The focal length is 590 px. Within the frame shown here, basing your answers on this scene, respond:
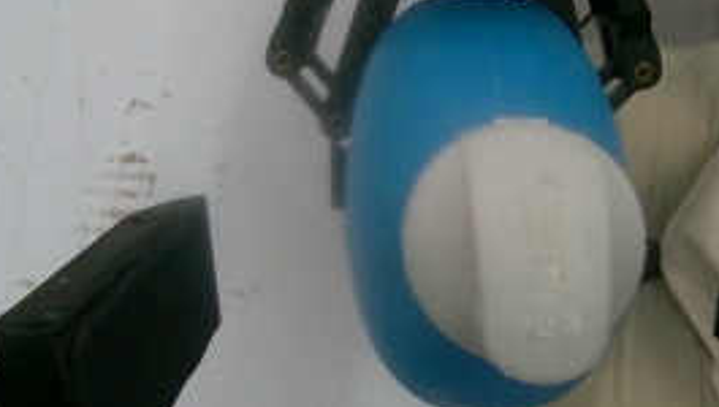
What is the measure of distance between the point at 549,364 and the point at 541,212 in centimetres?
1.8

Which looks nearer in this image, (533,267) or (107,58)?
(533,267)

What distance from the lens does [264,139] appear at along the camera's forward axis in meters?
0.367

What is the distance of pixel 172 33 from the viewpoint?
0.376m

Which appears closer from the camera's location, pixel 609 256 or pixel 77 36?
pixel 609 256

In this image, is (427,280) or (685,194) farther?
(685,194)

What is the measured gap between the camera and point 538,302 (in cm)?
6.6

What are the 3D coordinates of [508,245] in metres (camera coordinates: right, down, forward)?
(0.017, 0.005, 0.067)

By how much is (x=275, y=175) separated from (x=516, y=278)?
1.006ft

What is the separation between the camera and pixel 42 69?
1.241 feet

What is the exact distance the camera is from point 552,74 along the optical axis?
96 millimetres

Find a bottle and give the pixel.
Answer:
(430,104)

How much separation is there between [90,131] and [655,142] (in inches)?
16.60

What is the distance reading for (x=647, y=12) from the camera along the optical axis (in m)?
0.143

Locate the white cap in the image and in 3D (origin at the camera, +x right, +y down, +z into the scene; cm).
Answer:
[525,253], at (1.9, 0.6, 6.7)

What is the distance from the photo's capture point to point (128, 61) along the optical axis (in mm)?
376

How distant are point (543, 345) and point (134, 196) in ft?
1.114

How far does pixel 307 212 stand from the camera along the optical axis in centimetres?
36.1

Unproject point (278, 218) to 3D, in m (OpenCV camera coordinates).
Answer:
(-0.048, 0.009, 0.362)
